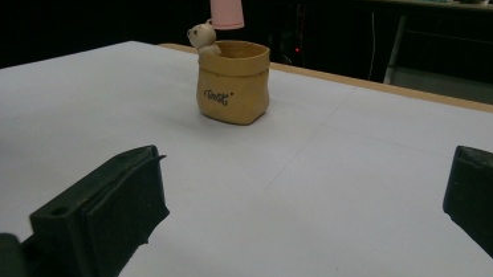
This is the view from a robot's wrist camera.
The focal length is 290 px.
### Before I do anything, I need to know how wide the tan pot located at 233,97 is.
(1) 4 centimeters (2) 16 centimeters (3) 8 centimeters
3

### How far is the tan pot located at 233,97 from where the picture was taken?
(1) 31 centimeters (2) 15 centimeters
1

